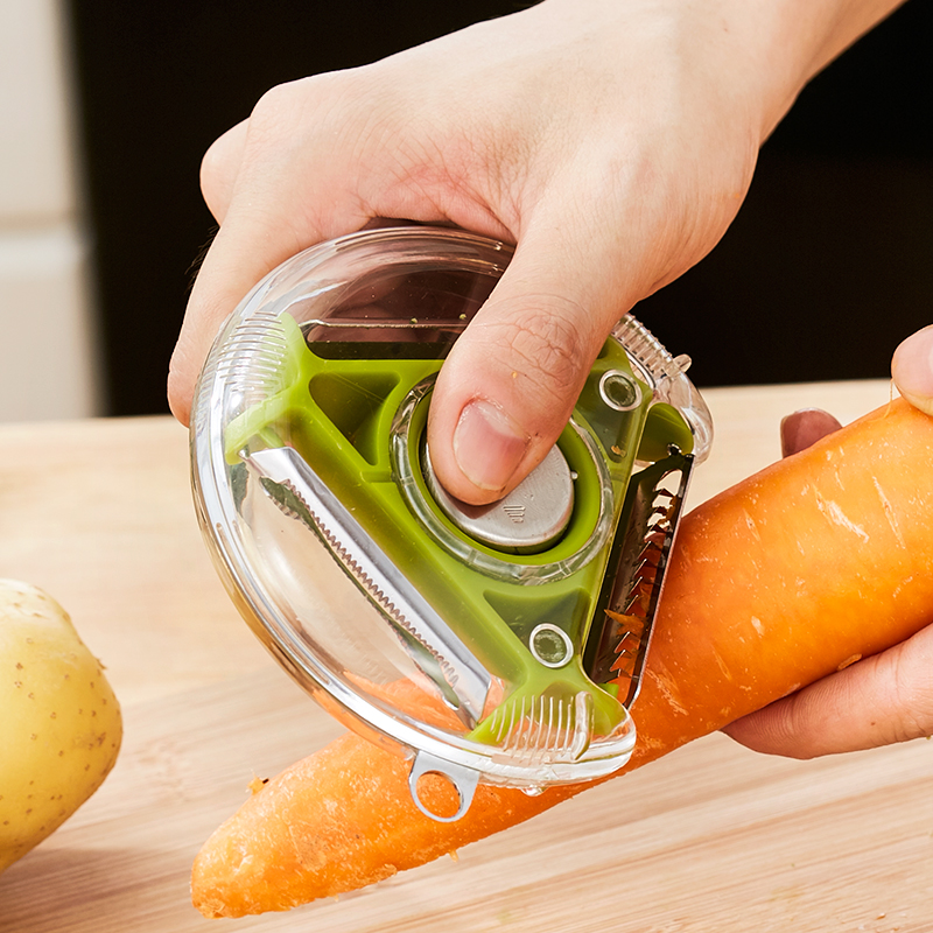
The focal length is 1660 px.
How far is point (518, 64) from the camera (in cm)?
34.3
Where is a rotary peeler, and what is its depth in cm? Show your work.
Location: (425, 558)
Edge pixels: (266, 278), (616, 767)
Span in the image = √((616 − 266)² + (767 − 278)²) = 601 px
True span ≈ 9.7 cm
Depth = focal length × true span ÷ span in the image = 1660 × 9.7 ÷ 601 = 26.8 cm
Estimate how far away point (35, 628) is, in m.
0.32
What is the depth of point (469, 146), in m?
0.34
